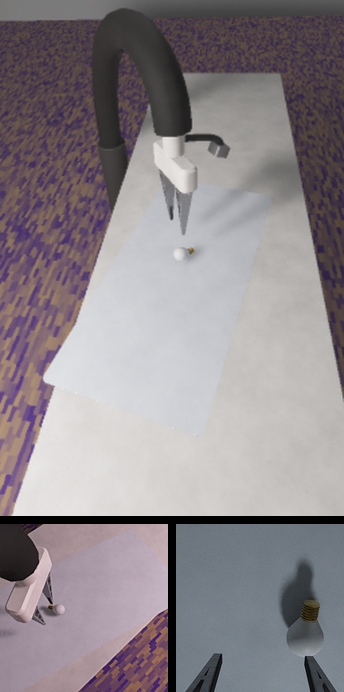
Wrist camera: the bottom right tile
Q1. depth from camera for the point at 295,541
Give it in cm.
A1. Approx. 20.9 cm

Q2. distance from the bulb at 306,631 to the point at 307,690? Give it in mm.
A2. Approx. 86 mm

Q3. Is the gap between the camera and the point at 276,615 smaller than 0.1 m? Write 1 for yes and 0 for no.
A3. 0

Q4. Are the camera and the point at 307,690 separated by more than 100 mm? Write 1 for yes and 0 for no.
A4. 1

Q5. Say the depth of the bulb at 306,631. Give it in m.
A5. Approx. 0.210 m

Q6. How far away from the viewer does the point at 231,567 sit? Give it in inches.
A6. Approx. 8.5 in

